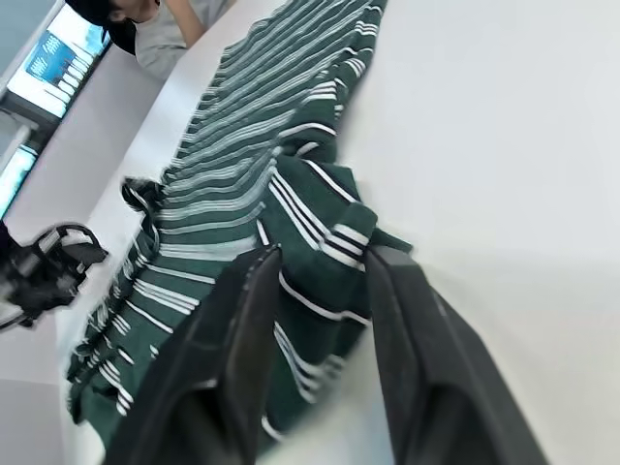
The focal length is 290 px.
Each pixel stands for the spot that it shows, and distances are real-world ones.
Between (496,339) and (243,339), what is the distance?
71 millimetres

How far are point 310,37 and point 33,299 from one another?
358mm

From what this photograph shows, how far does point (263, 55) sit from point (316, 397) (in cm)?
33.0

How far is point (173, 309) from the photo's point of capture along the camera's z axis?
214mm

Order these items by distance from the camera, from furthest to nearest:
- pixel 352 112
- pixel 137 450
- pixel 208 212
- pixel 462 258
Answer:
1. pixel 208 212
2. pixel 352 112
3. pixel 462 258
4. pixel 137 450

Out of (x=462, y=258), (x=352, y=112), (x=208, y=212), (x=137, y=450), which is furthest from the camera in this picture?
(x=208, y=212)

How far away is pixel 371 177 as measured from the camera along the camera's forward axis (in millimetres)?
140

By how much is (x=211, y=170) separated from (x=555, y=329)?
0.889ft

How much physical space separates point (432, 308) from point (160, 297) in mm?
232

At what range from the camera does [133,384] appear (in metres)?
0.205

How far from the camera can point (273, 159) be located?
7.28 inches

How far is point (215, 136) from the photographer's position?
306 mm

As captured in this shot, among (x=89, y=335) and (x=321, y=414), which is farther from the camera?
(x=89, y=335)

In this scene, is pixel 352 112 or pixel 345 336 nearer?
pixel 345 336

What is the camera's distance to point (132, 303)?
0.274 m

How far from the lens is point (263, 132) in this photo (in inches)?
9.18

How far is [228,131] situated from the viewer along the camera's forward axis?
0.939 ft

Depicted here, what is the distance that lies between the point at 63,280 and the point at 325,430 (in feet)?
1.083

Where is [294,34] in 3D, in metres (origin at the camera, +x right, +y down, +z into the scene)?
(-0.017, -0.195, 0.274)

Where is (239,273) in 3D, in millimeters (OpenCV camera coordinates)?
(-19, 7, 76)

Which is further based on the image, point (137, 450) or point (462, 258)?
point (462, 258)

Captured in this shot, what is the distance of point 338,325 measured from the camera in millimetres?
102

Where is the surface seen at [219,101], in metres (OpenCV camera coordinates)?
(-0.112, -0.172, 0.353)
